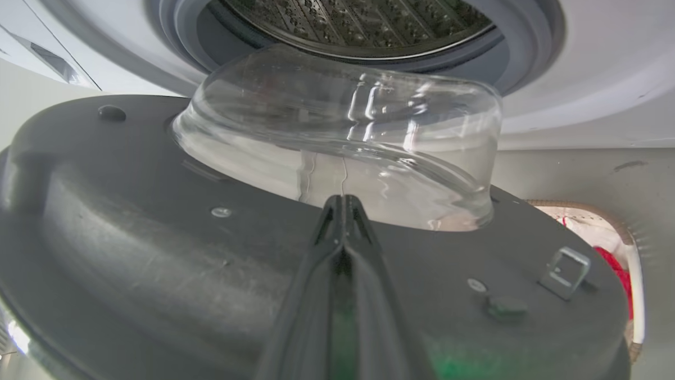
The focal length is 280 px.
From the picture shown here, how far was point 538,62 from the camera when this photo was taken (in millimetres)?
212

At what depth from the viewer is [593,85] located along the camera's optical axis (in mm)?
230

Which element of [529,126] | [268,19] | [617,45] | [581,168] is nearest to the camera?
[617,45]

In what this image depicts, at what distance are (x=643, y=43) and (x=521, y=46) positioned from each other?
0.224 ft

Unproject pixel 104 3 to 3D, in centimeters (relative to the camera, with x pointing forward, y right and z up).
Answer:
(18.6, -16.4, 13.2)

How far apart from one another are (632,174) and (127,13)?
69.0 centimetres

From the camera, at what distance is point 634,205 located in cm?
43.1

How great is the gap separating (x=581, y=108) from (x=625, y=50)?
0.351ft

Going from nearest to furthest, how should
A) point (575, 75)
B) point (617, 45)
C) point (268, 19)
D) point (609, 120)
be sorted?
point (617, 45) < point (575, 75) < point (609, 120) < point (268, 19)

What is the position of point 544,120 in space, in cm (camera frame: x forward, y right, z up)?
(31.4, 23.8, 8.0)

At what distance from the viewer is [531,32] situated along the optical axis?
17.6cm

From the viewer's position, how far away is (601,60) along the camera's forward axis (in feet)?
0.626

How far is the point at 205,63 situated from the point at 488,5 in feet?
0.892

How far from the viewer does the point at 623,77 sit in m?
0.202

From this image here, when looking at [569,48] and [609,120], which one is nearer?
[569,48]

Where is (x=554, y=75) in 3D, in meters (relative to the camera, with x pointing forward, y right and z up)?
(0.226, 0.181, 0.096)

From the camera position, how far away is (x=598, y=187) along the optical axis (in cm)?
46.9

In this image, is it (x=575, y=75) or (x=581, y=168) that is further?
(x=581, y=168)

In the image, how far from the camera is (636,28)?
0.149 m

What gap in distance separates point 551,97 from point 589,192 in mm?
325

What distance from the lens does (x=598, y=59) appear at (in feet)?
0.624

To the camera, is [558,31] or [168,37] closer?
[558,31]

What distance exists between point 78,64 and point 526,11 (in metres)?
0.417
